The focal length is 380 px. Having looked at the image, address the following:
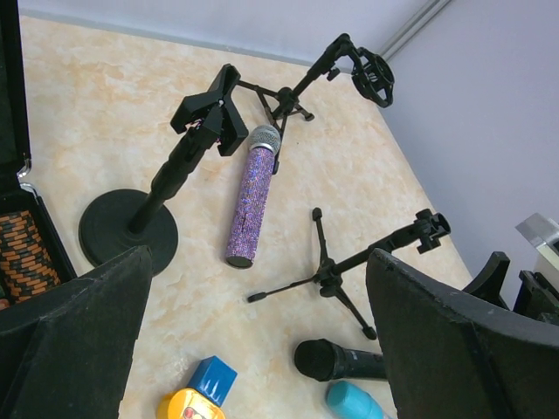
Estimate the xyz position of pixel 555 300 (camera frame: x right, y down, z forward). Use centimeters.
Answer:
(24.1, 8.0, 34.4)

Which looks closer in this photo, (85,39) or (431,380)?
(431,380)

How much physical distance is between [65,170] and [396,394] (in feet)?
1.370

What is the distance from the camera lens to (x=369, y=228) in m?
0.693

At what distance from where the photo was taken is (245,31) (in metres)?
0.723

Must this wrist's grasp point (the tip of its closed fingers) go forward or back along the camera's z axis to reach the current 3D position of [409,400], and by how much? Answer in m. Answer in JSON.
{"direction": "back", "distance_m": 0.041}

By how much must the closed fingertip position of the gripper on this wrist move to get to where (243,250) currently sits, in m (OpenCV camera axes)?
(-0.036, 0.032, 0.316)

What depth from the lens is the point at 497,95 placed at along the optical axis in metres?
0.815

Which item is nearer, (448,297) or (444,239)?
(448,297)

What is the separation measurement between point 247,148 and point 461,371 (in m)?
0.546

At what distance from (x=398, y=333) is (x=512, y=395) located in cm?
5.0

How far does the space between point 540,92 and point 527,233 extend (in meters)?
0.559

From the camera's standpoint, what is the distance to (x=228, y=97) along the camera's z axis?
0.278 metres

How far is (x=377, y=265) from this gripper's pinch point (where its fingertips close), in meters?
0.046

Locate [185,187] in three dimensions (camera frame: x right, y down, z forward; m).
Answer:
(-0.126, -0.030, 0.499)

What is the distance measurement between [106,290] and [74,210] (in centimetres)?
34.4

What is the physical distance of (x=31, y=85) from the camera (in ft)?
1.427

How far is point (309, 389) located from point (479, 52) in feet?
2.530

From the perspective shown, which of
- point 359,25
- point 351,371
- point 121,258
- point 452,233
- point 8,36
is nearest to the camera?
point 121,258

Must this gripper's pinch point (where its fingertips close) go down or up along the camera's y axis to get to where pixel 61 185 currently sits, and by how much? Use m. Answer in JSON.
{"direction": "up", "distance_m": 0.046}

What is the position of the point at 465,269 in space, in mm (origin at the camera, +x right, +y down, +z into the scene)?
(393, 127, 825)

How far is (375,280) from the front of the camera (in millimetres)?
139

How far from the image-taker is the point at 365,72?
55.2cm

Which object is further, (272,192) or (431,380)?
(272,192)

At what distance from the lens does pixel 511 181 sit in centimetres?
81.6

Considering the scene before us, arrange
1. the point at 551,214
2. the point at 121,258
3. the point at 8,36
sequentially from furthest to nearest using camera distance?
the point at 551,214 → the point at 8,36 → the point at 121,258

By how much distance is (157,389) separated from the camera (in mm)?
367
